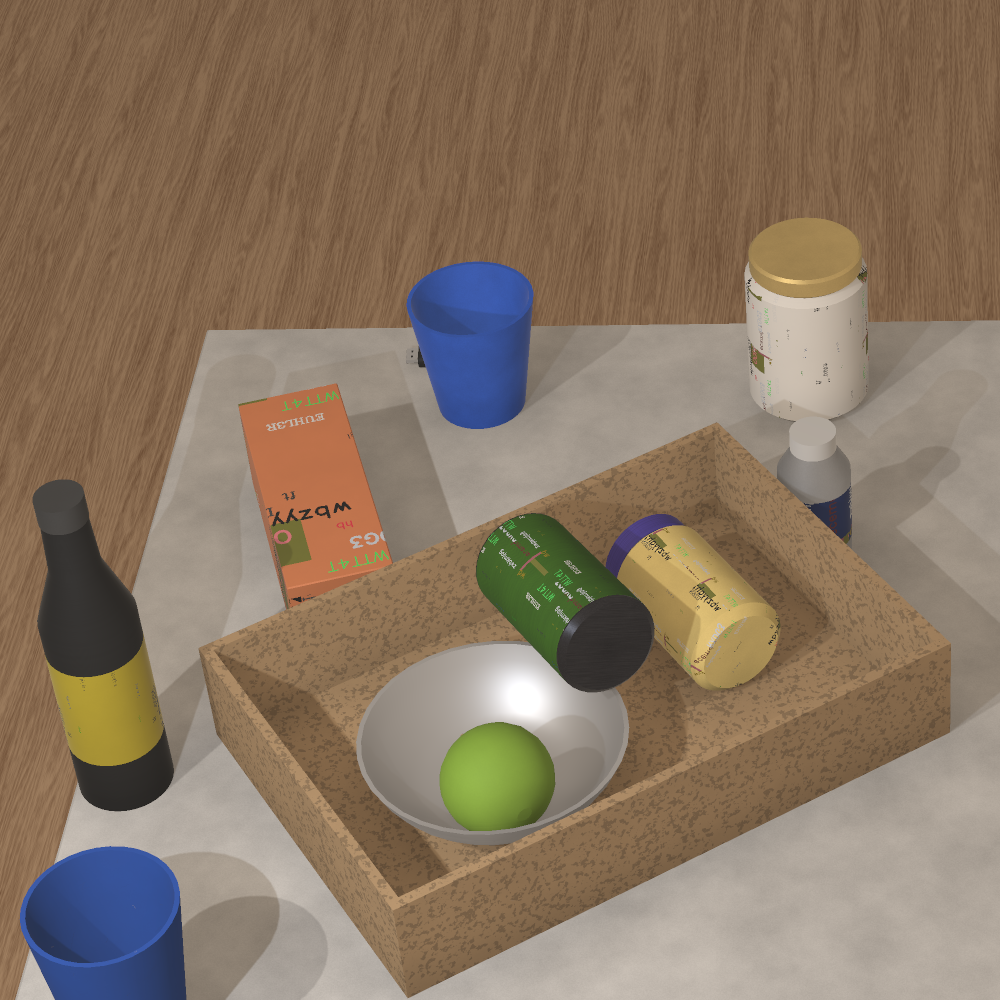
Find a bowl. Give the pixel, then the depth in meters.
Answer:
[473, 697], 1.852 meters

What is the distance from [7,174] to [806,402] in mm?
1752

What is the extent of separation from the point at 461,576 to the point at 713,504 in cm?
19.3

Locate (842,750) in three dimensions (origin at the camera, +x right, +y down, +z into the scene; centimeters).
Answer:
(20.6, 15.0, 177.8)

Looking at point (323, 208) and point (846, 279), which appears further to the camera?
point (323, 208)

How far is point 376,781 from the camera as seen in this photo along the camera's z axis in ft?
5.846

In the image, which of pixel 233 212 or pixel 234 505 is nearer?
pixel 234 505

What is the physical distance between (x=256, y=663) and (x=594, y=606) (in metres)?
0.231

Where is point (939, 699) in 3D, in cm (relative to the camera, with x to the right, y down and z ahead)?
(26.7, 12.1, 179.9)

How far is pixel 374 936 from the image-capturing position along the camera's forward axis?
1.714 metres

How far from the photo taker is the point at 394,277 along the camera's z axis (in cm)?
333.3

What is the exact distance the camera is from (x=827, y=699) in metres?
1.748

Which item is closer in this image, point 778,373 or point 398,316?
point 778,373

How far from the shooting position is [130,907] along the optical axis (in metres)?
1.676

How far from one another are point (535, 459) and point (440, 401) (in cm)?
8.4

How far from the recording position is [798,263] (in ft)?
6.561

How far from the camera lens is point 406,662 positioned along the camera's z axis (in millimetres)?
1911

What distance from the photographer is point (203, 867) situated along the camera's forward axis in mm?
1793
